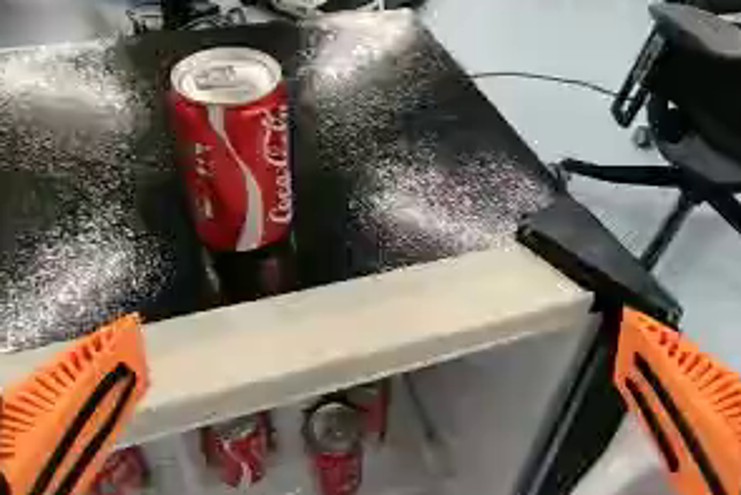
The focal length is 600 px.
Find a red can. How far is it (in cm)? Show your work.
Pixel: (237, 446)
Edge pixels: (209, 460), (269, 445)
Span in the image = √((269 − 209)² + (460 − 445)²) = 62 px
Physical span ≈ 6.0 cm
Depth = focal length × physical span ÷ span in the image = 600 × 6.0 ÷ 62 = 58.1 cm
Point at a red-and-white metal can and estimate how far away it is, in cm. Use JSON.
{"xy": [332, 428], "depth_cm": 58.1}
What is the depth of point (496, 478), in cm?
51.3
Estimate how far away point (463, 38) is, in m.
2.407
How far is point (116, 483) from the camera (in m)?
0.552
